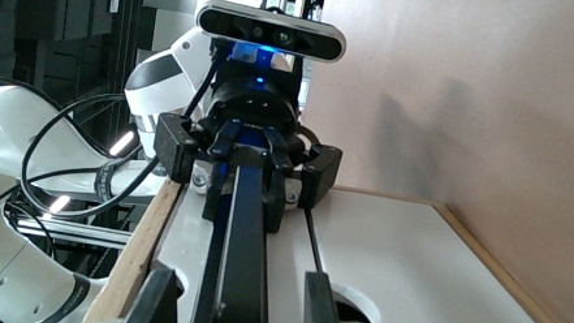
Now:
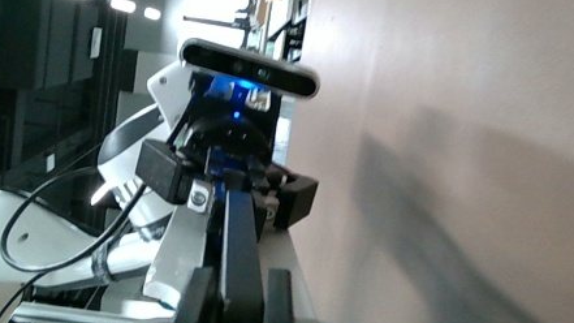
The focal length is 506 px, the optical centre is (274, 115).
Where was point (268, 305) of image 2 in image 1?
on the gripper
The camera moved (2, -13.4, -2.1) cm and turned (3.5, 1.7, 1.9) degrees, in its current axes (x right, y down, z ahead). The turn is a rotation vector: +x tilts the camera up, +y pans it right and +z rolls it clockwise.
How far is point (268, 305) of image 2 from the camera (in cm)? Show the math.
Same point in image 1: it moves with the camera, so can't triangulate
Estimated depth ≈ 13.6 cm
